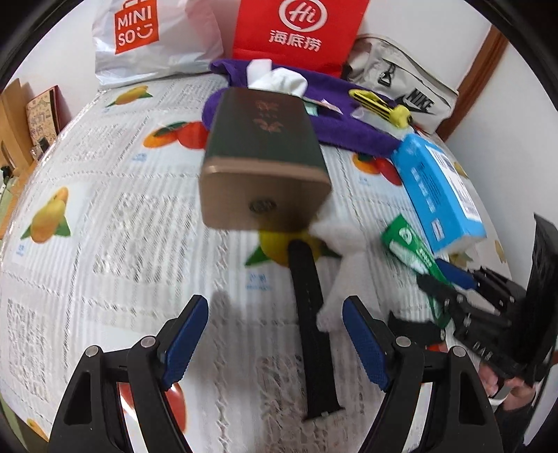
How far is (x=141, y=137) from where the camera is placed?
7.35 inches

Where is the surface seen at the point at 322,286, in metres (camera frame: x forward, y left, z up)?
(0.154, -0.035, -0.033)

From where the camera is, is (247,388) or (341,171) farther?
(341,171)

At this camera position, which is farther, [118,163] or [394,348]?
[118,163]

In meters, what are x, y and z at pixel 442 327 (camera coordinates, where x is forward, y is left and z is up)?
(0.156, -0.169, -0.086)

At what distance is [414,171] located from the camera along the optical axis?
0.730ft

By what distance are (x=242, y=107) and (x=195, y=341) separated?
159mm

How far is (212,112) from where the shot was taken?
18.6 cm

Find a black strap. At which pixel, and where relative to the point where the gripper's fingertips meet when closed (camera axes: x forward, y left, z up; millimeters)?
(310, 324), offset (4, -24, -20)

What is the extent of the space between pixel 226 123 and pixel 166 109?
0.173 meters

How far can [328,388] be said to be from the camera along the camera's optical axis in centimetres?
11.8

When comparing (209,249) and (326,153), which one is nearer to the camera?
(209,249)

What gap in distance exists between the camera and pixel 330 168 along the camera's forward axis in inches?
8.74

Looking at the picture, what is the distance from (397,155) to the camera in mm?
250

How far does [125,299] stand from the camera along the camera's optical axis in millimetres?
115

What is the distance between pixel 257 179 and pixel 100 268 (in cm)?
13.1

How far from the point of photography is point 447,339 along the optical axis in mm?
157

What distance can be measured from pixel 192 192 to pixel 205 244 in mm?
51
